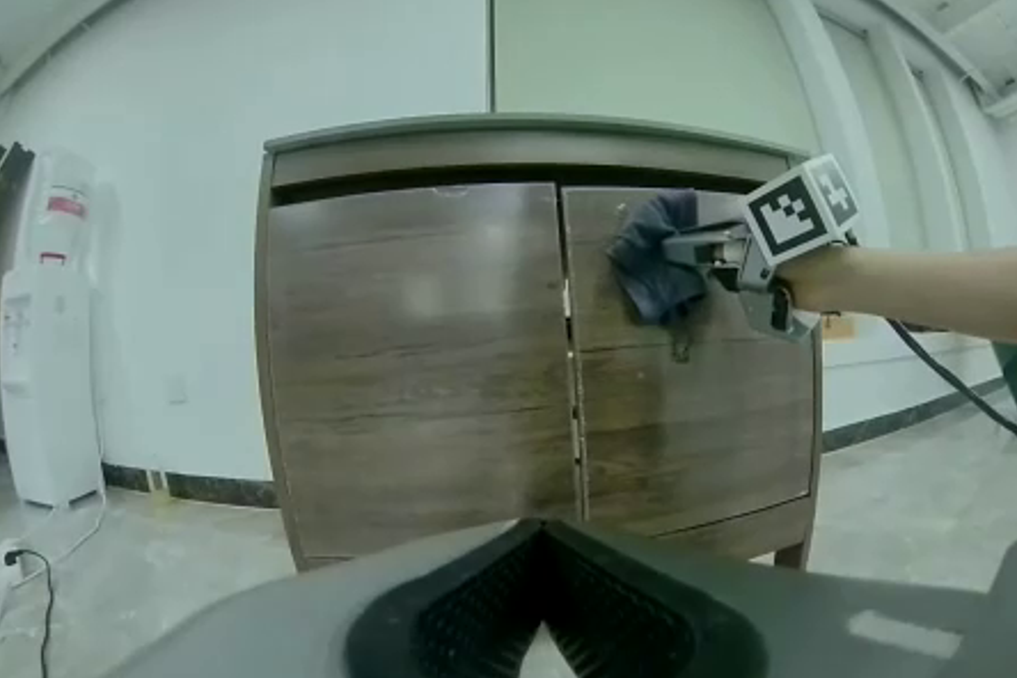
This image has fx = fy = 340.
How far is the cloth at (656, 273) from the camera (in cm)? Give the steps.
Real span: about 14.2 cm
Endpoints: (649, 200), (661, 323)
Apparent span = sqrt((661 - 649)^2 + (323 - 200)^2) = 124 px
Depth = focal length * real span / apparent span = 340 * 14.2 / 124 = 38.9 cm
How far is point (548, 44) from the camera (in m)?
1.10
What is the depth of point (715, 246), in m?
0.31
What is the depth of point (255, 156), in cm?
81.5
